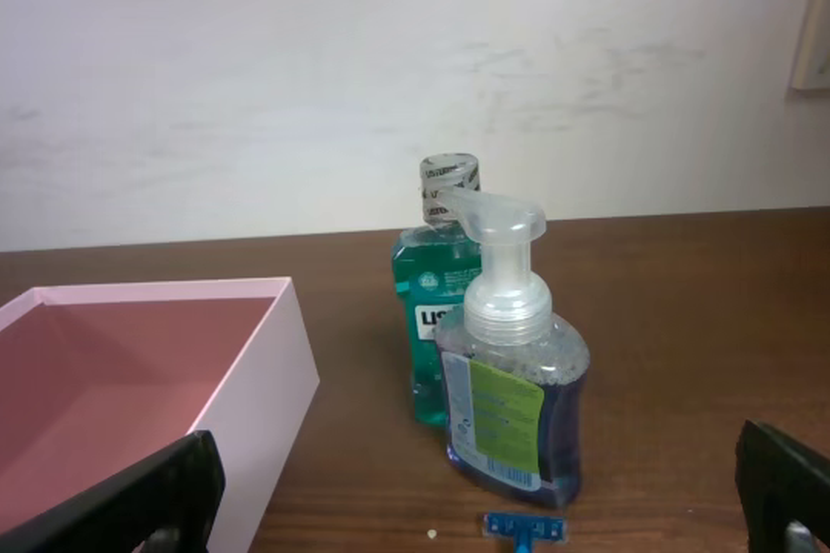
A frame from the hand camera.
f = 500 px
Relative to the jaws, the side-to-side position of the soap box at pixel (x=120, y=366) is 264mm left.
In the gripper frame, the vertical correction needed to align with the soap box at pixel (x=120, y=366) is 152mm down.
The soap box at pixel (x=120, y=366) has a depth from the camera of 382mm.
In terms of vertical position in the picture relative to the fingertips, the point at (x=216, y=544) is further down.
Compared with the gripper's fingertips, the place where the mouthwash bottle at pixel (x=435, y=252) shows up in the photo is higher.
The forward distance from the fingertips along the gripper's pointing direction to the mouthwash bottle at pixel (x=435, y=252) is 179mm.
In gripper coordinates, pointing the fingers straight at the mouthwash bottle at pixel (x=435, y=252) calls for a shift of 14mm left and 30mm down.
